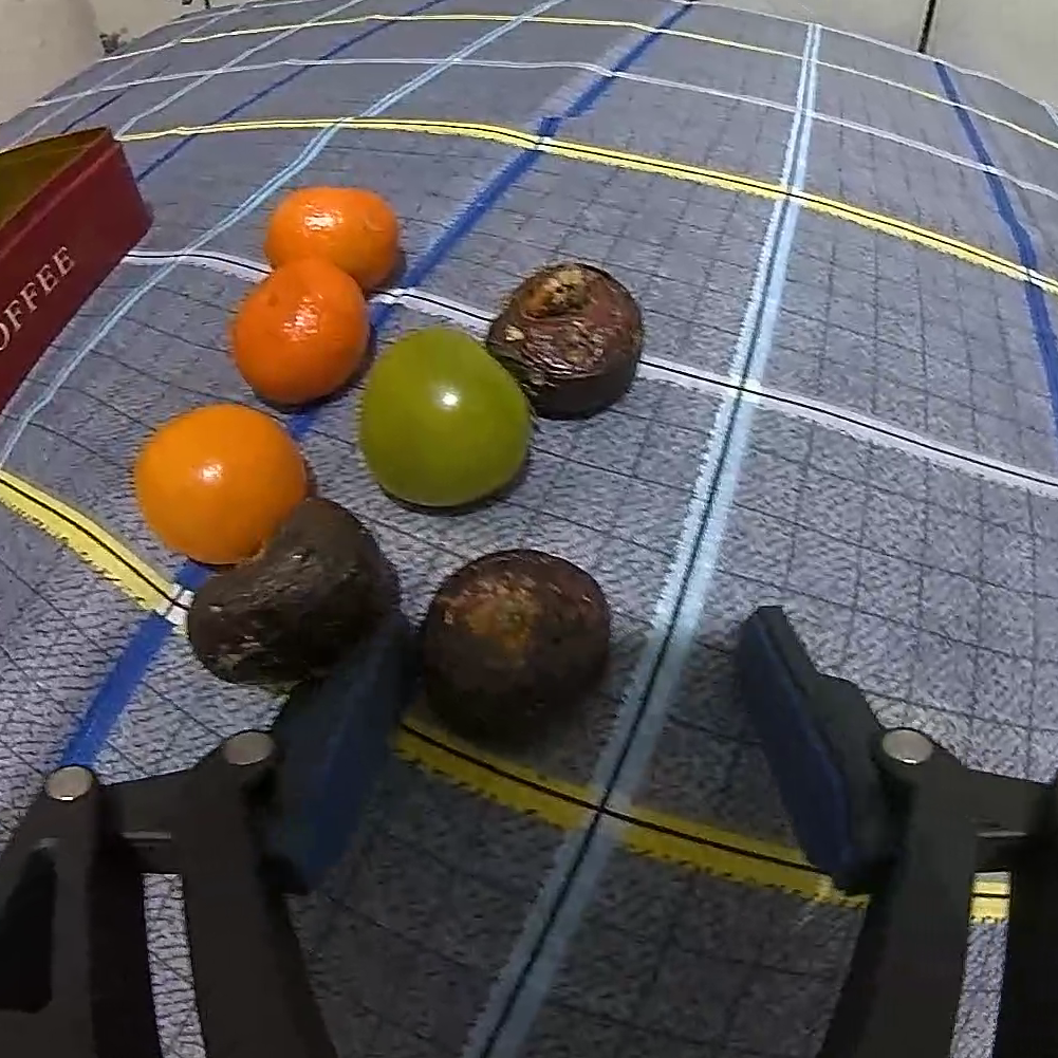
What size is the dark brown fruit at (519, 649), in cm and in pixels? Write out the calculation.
Physical span: about 3.1 cm
Edge pixels: (426, 616), (600, 678)
Span in the image = sqrt((600 - 426)^2 + (678 - 616)^2) = 185 px
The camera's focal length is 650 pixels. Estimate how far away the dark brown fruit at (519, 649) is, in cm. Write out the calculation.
Distance from the camera = focal length * physical span / span in the image = 650 * 3.1 / 185 = 10.9 cm
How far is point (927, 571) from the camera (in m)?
0.13
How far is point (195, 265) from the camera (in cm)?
20.5
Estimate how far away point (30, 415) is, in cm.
16.3
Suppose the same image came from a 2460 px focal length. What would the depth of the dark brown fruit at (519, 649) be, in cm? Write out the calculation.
Distance from the camera = focal length * physical span / span in the image = 2460 * 3.1 / 185 = 41.2 cm
